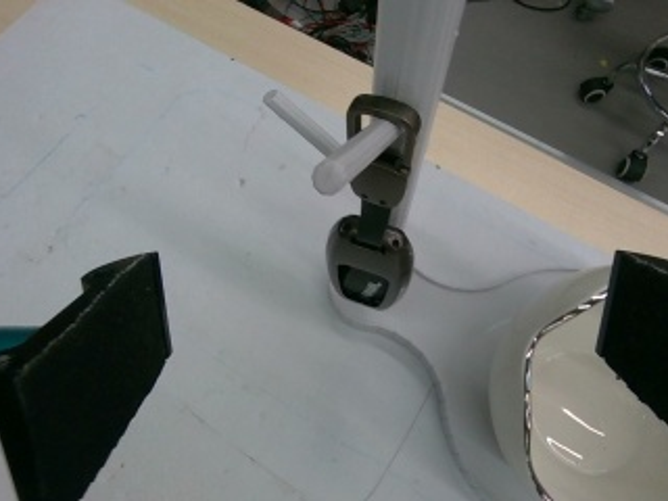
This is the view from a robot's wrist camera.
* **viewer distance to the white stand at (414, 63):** 4.6 inches
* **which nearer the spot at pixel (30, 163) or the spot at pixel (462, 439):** the spot at pixel (462, 439)
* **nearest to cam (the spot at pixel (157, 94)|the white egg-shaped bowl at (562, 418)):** the white egg-shaped bowl at (562, 418)
